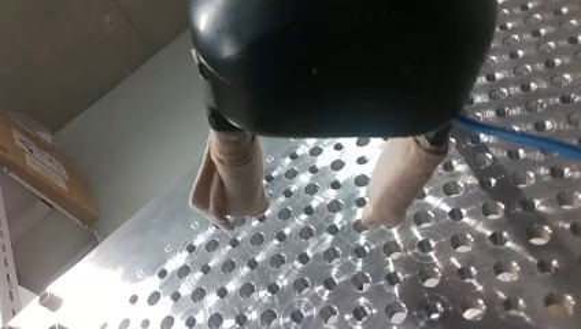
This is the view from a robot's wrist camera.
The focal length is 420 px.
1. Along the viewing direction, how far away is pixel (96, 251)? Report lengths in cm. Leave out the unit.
26.5
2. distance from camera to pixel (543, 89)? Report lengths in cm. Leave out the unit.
20.5
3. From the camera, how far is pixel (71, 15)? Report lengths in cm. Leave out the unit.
191.0
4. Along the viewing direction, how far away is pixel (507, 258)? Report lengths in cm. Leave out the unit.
16.1
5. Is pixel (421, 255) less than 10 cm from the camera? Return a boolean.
false
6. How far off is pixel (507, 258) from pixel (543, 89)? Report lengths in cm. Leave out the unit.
9.6
